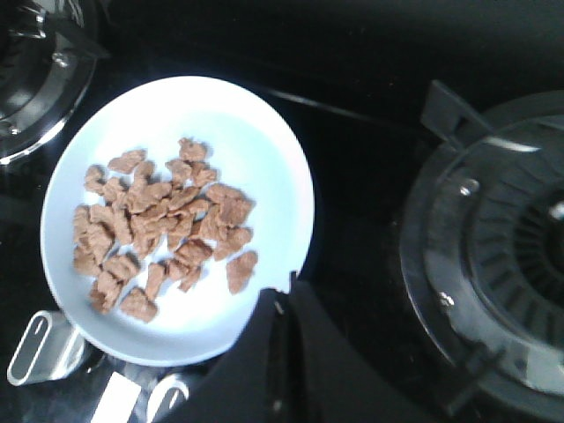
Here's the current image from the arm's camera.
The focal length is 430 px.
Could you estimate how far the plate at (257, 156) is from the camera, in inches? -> It's about 11.2in away.
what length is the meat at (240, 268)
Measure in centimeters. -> I make the meat at (240, 268) about 2.6cm.
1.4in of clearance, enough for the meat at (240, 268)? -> yes
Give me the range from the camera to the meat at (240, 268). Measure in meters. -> About 0.274m from the camera.
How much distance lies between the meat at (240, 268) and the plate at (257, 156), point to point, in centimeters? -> That's roughly 7.3cm.
